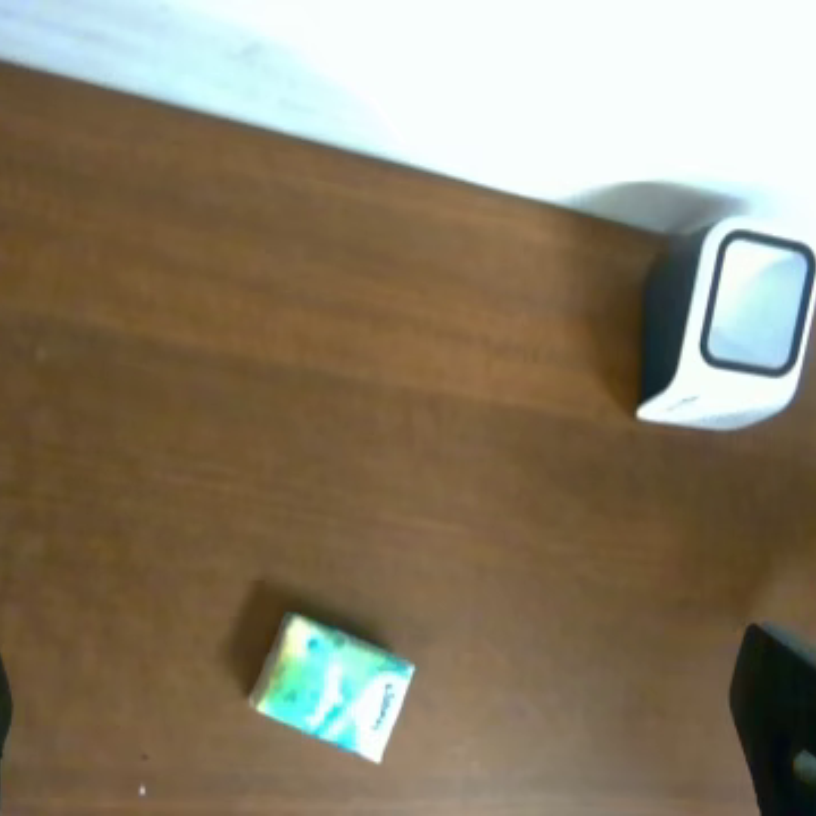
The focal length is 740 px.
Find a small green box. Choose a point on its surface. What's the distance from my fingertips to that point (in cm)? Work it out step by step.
Where the fingertips would meet: at (369, 670), depth ≈ 9.5 cm
Small green box: at (332, 690), depth ≈ 38.8 cm
Ahead = object depth - fingertip depth = 38.8 - 9.5 = 29.3 cm
Right of the fingertips ≈ -2.3 cm
Down from the fingertips ≈ 11.4 cm
Distance = √(ahead² + right² + down²) = √(29.3² + (-2.3)² + 11.4²) = 31.5 cm
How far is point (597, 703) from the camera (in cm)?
46.0
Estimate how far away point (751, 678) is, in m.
0.090
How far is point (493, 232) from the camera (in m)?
0.506
